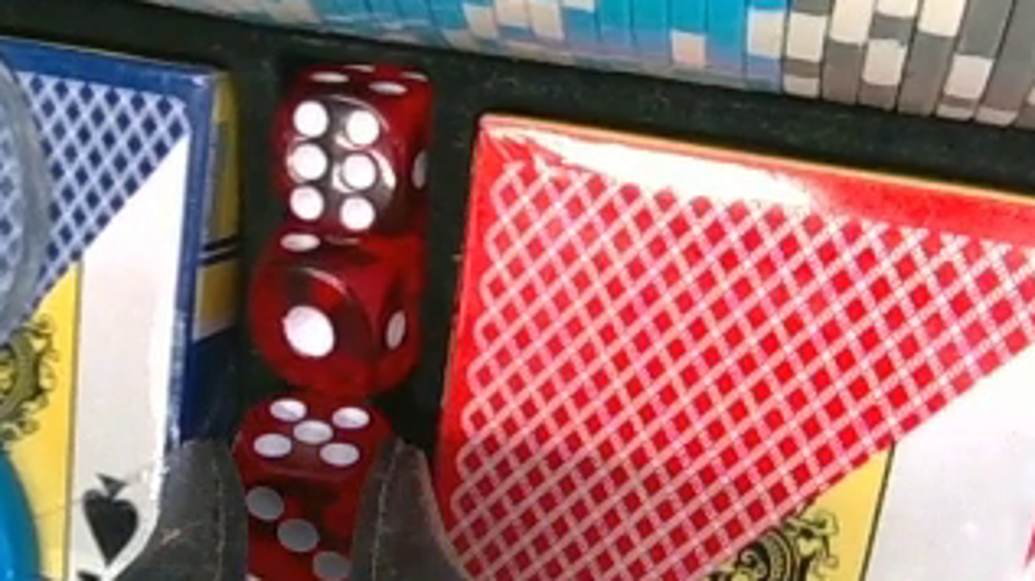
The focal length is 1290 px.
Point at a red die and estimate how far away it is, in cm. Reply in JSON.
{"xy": [354, 122], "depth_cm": 14.5}
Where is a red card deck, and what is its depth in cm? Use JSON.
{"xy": [716, 350], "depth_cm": 13.3}
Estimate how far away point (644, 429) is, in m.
0.138
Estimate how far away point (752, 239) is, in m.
0.129
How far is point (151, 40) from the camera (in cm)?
15.6
